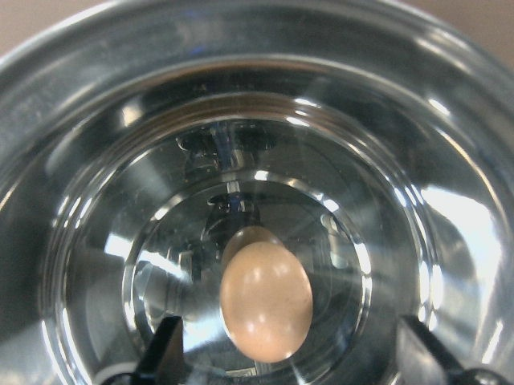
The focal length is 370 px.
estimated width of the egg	4 cm
